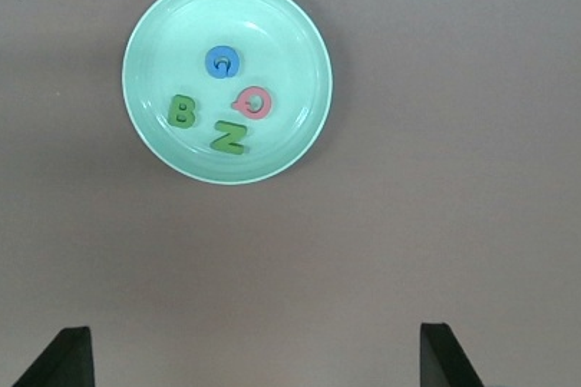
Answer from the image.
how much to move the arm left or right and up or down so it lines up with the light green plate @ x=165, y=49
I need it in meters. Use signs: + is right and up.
[-0.109, 0.096]
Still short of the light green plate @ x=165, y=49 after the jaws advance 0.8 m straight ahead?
no
